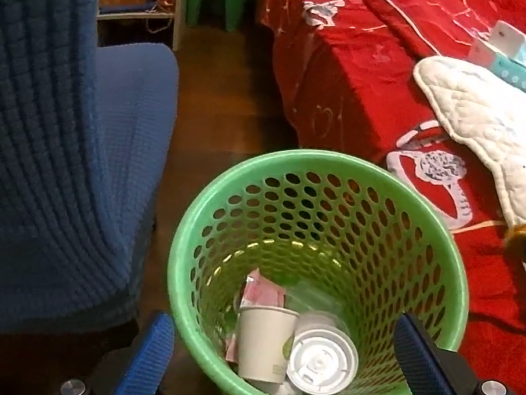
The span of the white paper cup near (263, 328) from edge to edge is 6 cm.
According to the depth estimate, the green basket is 44 cm from the camera.
